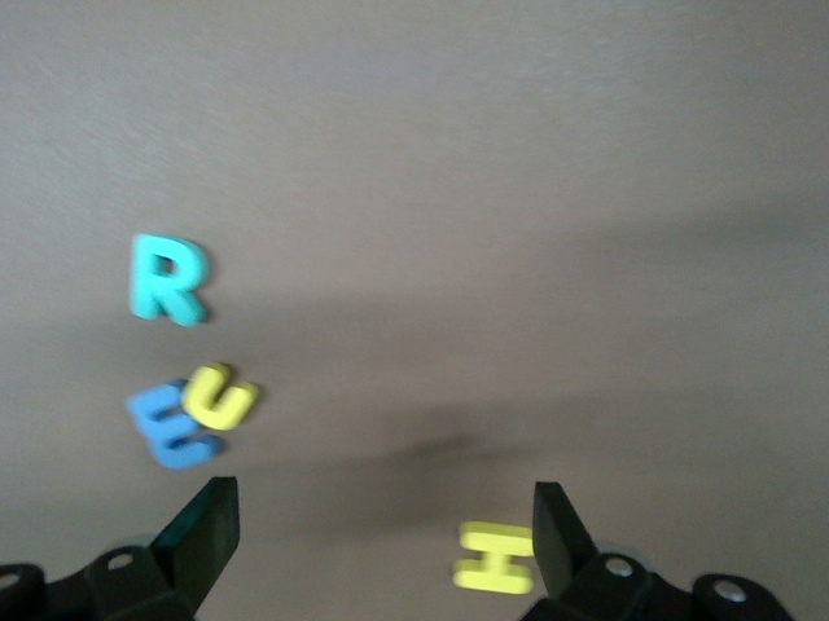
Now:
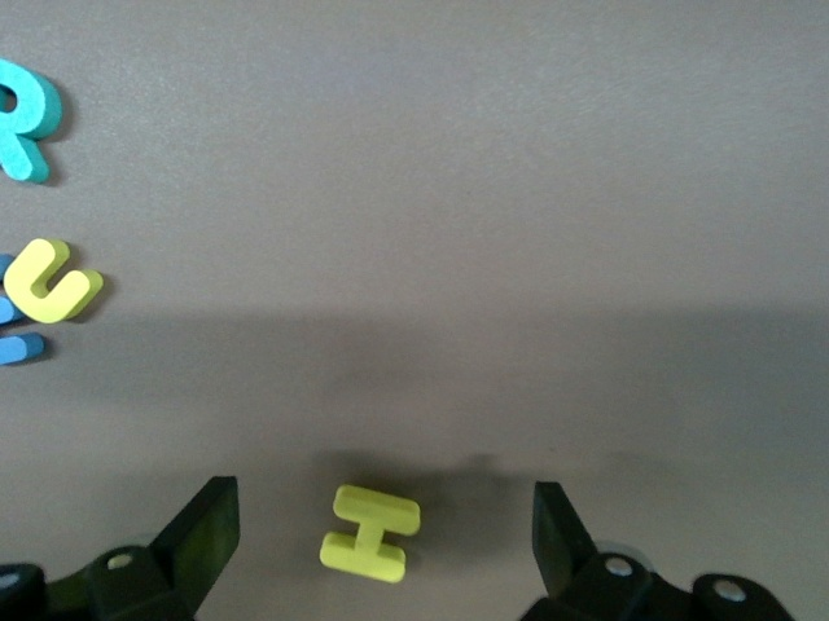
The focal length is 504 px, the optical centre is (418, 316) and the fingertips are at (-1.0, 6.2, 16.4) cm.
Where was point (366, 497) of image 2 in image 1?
[487, 529]
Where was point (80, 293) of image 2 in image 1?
[241, 402]
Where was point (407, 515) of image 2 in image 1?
[525, 541]
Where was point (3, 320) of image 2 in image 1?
[188, 431]
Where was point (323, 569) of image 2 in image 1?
[459, 589]
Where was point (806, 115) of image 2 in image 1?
out of view
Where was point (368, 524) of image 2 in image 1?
[493, 551]
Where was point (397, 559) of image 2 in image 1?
[523, 576]
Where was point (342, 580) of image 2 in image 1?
[477, 597]
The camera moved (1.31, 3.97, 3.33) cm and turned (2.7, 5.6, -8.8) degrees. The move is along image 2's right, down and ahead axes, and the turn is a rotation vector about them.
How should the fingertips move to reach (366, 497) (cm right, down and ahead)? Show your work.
Same point in image 1: (487, 529)
Lens distortion: small
Without the rotation = (487, 529) rotated by (-2.7, -5.6, 8.8) degrees = (403, 561)
Shift in y = 561 − 497 = 64 px
Pixels from centre = 561 − 316 = 245 px
Depth = (focal length × move down − pixels from centre × move ahead) ÷ shift = (504 × 3.97 − 245 × 3.33) ÷ 64 = (2000.88 − 815.85) ÷ 64 = 1185.03 ÷ 64 = 18.5 cm
Right of the camera = (x − centre x) × depth ÷ focal length = (366 − 418) × 18.5 ÷ 504 = -1.9 cm
Down from the camera = (y − centre y) × depth ÷ focal length = (497 − 316) × 18.5 ÷ 504 = 6.6 cm
From the fingertips = (right, down, depth) − fingertips = (-1.9, 6.6, 18.5) − (-1.0, 6.2, 16.4) = (-0.9, 0.4, 2.1) cm
Between the fingers? no
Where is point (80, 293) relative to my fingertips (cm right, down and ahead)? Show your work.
Same point in image 1: (241, 402)
Lens distortion: small
Without the rotation = (241, 402) rotated by (-2.7, -5.6, 8.8) degrees = (168, 397)
Shift in y = 397 − 293 = 104 px
Pixels from centre = 397 − 316 = 81 px
Depth = (focal length × move down − pixels from centre × move ahead) ÷ shift = (504 × 3.97 − 81 × 3.33) ÷ 104 = (2000.88 − 269.73) ÷ 104 = 1731.15 ÷ 104 = 16.6 cm
Right of the camera ≈ -11.3 cm
Down from the camera ≈ -0.8 cm
From the fingertips = (right, down, depth) − fingertips = (-11.3, -0.8, 16.6) − (-1.0, 6.2, 16.4) = (-10.3, -7.0, 0.2) cm
Between the fingers? no
